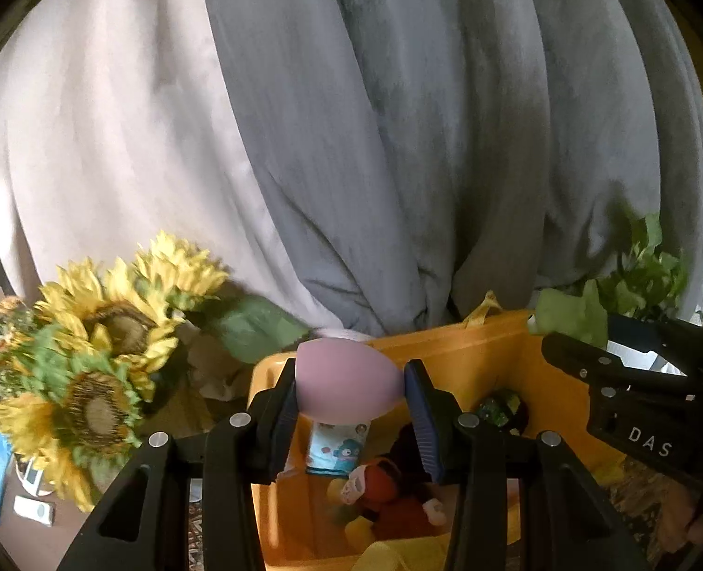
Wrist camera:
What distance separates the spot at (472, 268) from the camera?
11.9 in
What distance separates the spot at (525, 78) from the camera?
6.8 in
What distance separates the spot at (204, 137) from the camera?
9.7 in
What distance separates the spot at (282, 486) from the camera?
6.2 in
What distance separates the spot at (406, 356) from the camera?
9.9 in
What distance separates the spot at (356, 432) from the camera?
9.4 in
